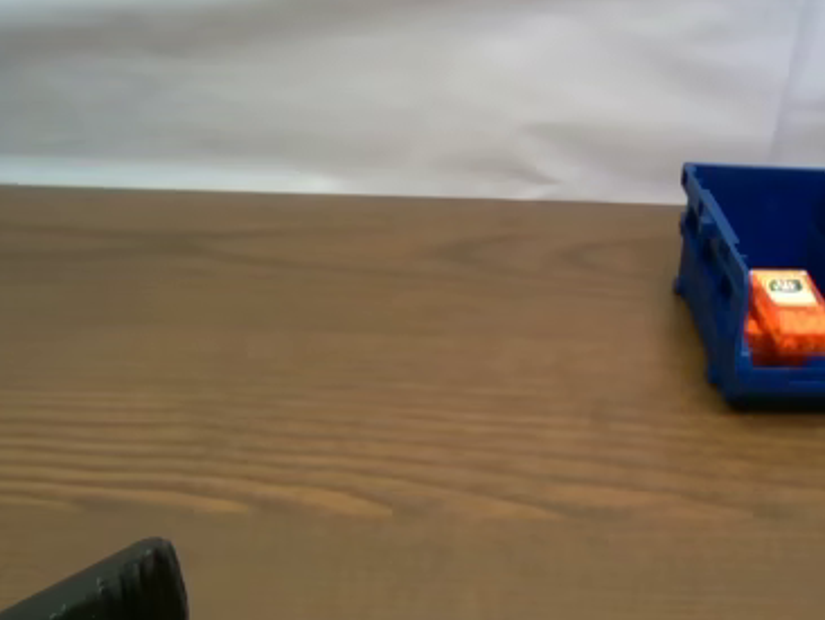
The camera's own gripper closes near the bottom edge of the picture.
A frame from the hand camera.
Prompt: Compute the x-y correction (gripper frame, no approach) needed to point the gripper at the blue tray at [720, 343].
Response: 87 mm right, 107 mm down.

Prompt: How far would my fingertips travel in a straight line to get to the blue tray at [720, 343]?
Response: Around 306 mm.

